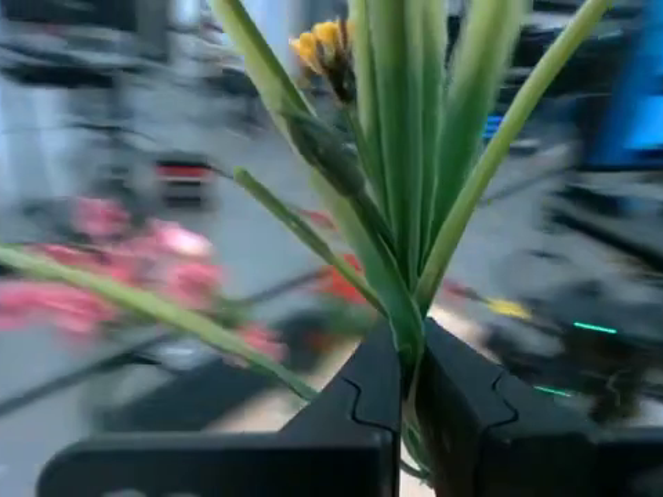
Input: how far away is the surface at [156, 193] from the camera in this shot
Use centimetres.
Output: 308
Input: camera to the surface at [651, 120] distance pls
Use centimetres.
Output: 93
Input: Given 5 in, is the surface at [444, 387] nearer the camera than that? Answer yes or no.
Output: Yes.
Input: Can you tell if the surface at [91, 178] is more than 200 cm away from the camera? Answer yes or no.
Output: Yes.
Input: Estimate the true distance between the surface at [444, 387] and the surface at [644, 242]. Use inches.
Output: 44
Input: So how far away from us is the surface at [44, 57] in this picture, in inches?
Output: 102
